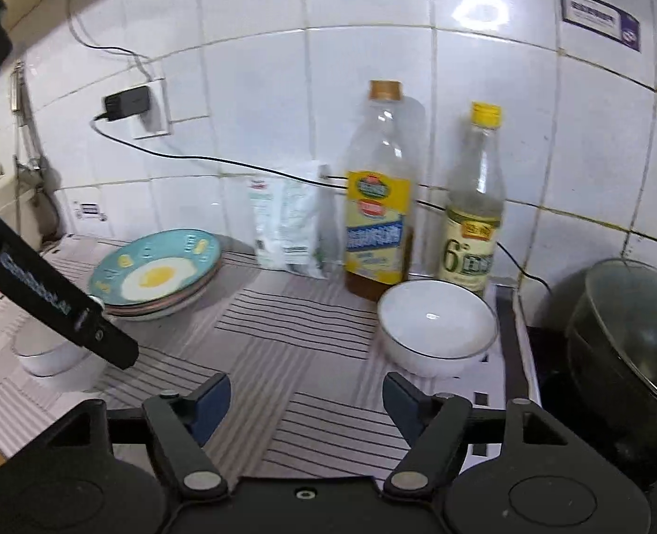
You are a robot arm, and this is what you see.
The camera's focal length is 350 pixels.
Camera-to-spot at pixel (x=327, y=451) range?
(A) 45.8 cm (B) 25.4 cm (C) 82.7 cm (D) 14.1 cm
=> B
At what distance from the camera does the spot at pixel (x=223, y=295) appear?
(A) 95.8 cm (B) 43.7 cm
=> B
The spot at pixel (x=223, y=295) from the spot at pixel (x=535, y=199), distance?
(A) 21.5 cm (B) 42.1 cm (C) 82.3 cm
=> B
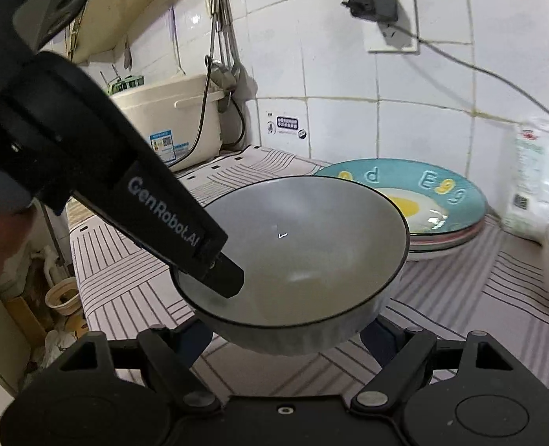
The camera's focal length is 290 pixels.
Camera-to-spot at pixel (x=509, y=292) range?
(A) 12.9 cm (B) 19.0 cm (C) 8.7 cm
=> B
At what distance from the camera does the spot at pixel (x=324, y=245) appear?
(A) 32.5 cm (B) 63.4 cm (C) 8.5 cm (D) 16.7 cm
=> D
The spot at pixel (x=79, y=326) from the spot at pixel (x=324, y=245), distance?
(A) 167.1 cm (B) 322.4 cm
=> A
